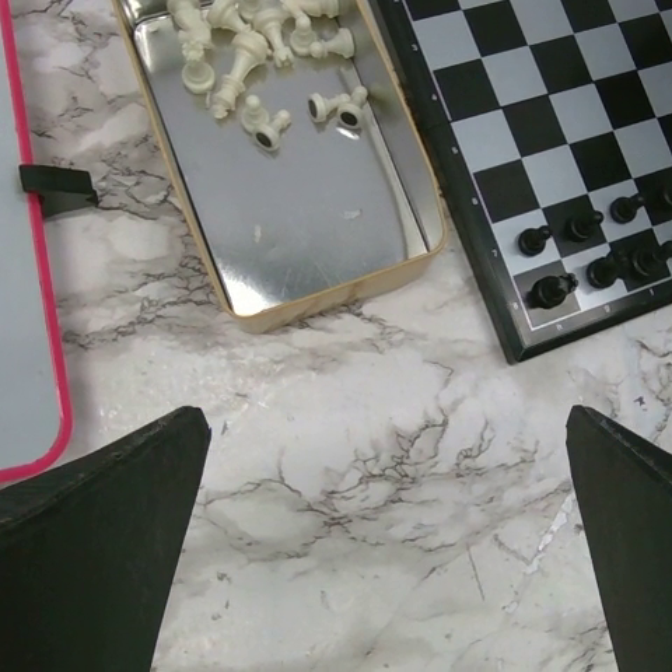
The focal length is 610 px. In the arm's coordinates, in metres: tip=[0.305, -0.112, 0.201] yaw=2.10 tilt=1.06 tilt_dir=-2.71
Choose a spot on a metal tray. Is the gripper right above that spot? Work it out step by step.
Metal tray: pixel (315, 220)
Where the gripper would land: (337, 438)
Gap right in the image: about -0.016 m
Gap up in the image: about 0.121 m
Image right, in the arm's axes = (cos(yaw), sin(yaw)) = (cos(2.10), sin(2.10)) = (-0.505, 0.863)
Image up, in the arm's axes = (-sin(yaw), cos(yaw)) = (-0.863, -0.505)
Move = gap right * image right + gap up * image up = -0.016 * (-0.505, 0.863) + 0.121 * (-0.863, -0.505) = (-0.096, -0.075) m
Goal = tip + move = (0.305, -0.112) + (-0.096, -0.075) = (0.209, -0.187) m
Length of the move = sqrt((-0.096)^2 + (-0.075)^2) = 0.122 m
Lined up (within 0.02 m)? 0.122 >= 0.02, so no
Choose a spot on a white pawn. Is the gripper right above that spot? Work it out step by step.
White pawn: pixel (340, 45)
Where the gripper would land: (337, 438)
Gap right in the image: about -0.005 m
Gap up in the image: about 0.221 m
Image right, in the arm's axes = (cos(yaw), sin(yaw)) = (cos(2.10), sin(2.10)) = (-0.505, 0.863)
Image up, in the arm's axes = (-sin(yaw), cos(yaw)) = (-0.863, -0.505)
Move = gap right * image right + gap up * image up = -0.005 * (-0.505, 0.863) + 0.221 * (-0.863, -0.505) = (-0.188, -0.116) m
Goal = tip + move = (0.305, -0.112) + (-0.188, -0.116) = (0.117, -0.228) m
Length of the move = sqrt((-0.188)^2 + (-0.116)^2) = 0.221 m
Lined up (within 0.02 m)? 0.221 >= 0.02, so no
